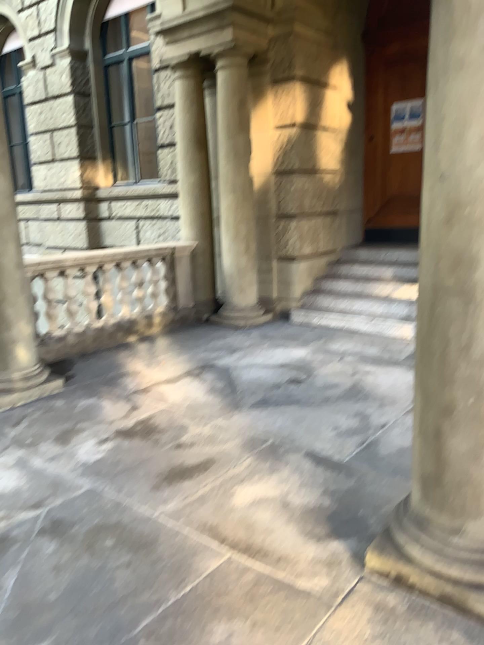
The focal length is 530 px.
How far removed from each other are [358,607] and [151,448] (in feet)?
5.37

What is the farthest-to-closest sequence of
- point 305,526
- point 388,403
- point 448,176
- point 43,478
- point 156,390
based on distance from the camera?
1. point 156,390
2. point 388,403
3. point 43,478
4. point 305,526
5. point 448,176

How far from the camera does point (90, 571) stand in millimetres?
2166

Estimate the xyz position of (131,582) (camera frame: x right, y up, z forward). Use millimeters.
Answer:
(-432, -1050, 2102)

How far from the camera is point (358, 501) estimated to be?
102 inches

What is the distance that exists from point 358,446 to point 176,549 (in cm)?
133

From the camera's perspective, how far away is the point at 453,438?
1.87m

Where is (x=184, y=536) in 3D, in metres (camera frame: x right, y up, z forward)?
(-0.25, -0.99, 2.38)

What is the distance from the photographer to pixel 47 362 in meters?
4.91

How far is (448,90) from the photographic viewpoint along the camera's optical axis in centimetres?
171

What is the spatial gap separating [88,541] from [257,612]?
2.82 feet

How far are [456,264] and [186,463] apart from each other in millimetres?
1918

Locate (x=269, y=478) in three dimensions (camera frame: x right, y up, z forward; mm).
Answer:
(153, -867, 2836)

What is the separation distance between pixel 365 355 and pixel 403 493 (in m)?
2.26

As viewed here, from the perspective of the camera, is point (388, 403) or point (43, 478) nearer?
point (43, 478)

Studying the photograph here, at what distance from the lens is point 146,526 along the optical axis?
2457 mm

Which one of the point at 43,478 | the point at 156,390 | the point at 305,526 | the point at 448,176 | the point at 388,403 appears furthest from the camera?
the point at 156,390

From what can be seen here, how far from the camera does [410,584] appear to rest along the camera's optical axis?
2.01 meters

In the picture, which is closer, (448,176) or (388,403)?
(448,176)

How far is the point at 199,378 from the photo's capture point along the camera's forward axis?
14.7ft

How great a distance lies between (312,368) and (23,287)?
2.45 meters

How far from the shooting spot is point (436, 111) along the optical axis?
69.6 inches

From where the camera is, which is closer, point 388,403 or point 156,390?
point 388,403
